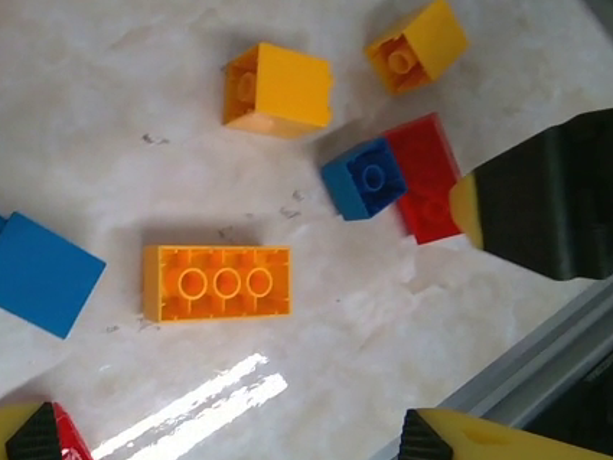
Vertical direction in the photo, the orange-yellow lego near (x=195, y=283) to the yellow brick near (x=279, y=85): up.
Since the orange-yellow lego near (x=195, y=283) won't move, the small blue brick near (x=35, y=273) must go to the right in the image to meet it.
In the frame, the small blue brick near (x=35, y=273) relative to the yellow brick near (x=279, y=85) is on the left.
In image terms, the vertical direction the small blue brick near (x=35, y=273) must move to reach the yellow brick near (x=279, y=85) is up.
